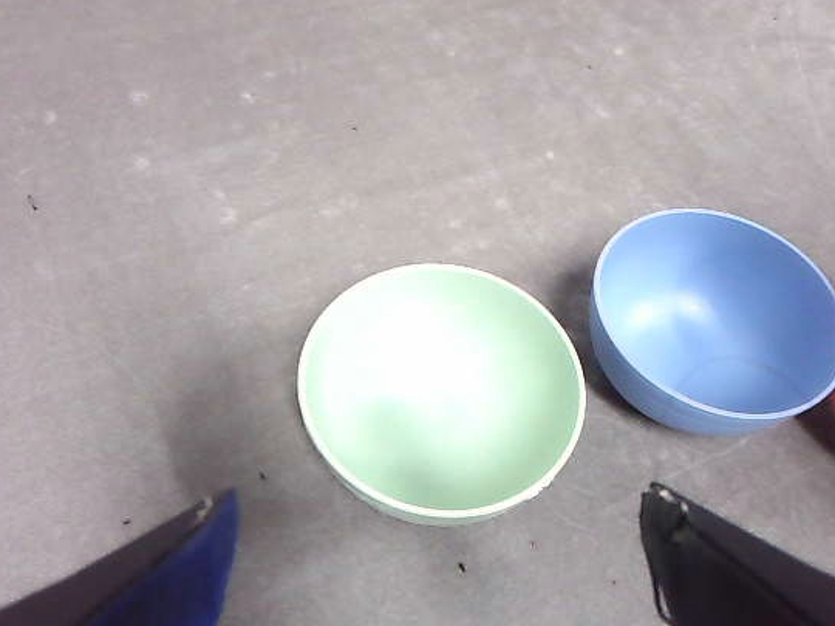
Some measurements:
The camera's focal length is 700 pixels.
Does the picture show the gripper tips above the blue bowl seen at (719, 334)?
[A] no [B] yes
A
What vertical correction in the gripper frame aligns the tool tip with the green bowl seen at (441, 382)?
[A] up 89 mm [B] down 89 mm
B
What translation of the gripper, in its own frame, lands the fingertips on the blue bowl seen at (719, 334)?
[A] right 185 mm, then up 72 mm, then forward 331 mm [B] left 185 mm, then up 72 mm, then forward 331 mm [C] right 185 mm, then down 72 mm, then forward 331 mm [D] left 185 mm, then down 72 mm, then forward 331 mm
C
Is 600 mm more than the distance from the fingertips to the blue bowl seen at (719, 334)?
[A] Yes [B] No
A
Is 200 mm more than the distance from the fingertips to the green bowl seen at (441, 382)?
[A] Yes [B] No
B
